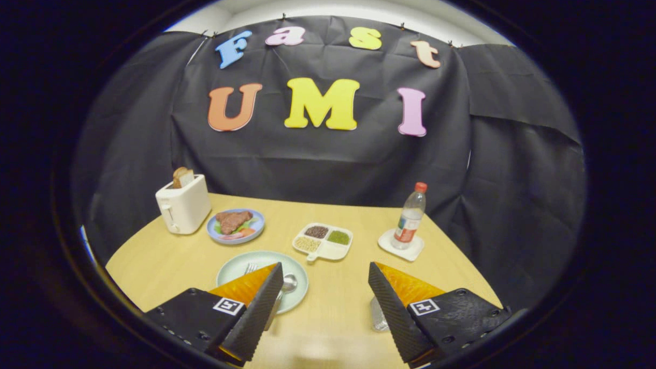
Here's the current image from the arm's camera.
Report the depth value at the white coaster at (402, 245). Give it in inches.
About 17.3 inches.

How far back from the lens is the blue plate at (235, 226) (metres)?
About 0.481 metres.

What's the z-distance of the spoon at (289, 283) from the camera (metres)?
About 0.312 metres.

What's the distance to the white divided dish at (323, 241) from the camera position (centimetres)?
About 46.7 centimetres.

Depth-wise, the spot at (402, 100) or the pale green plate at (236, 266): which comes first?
The pale green plate at (236, 266).

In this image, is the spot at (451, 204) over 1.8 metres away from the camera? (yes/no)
No.

